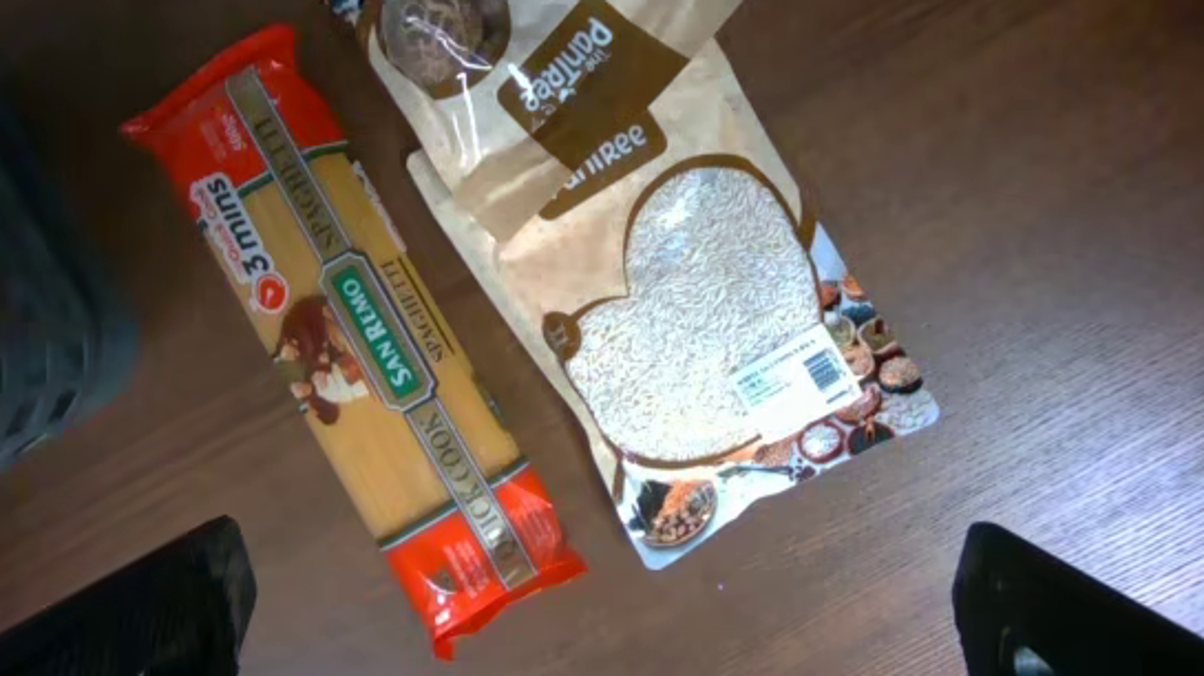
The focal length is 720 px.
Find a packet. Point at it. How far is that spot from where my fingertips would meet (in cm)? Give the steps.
Where the fingertips would meet: at (604, 557), depth ≈ 9.5 cm
Packet: at (241, 133), depth ≈ 34.2 cm
Ahead = object depth - fingertip depth = 34.2 - 9.5 = 24.7 cm
Right of the fingertips ≈ -17.4 cm
Down from the fingertips ≈ -11.2 cm
Total distance = √(ahead² + right² + down²) = √(24.7² + (-17.4)² + (-11.2)²) = 32.2 cm
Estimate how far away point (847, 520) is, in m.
0.35
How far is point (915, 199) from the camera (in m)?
0.34
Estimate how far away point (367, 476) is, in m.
0.34
